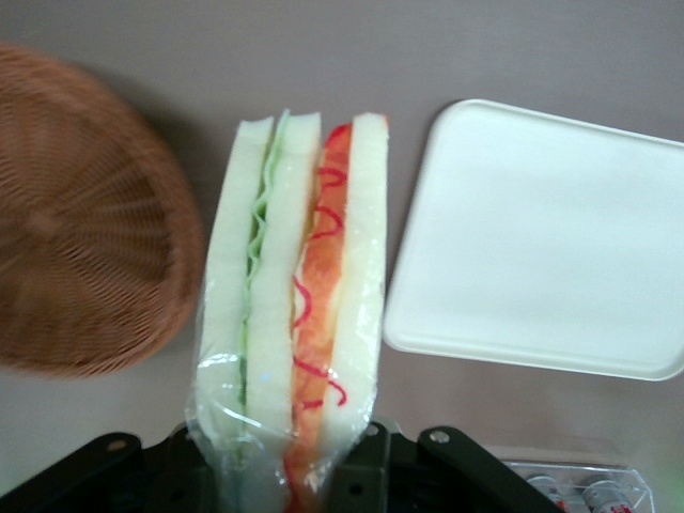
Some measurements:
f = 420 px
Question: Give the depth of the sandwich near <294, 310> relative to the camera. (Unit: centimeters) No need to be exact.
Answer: About 11 centimeters

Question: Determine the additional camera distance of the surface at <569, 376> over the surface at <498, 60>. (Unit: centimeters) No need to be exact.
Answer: About 15 centimeters

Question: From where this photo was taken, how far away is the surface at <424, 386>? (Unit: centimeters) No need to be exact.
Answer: About 50 centimeters

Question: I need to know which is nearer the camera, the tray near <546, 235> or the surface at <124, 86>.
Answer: The surface at <124, 86>

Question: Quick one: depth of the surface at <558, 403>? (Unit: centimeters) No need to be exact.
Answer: About 52 centimeters

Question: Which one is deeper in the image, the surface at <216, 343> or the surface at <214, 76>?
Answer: The surface at <214, 76>

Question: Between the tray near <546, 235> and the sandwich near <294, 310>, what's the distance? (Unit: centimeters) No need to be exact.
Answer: About 38 centimeters

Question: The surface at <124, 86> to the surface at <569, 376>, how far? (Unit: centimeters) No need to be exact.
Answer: About 56 centimeters

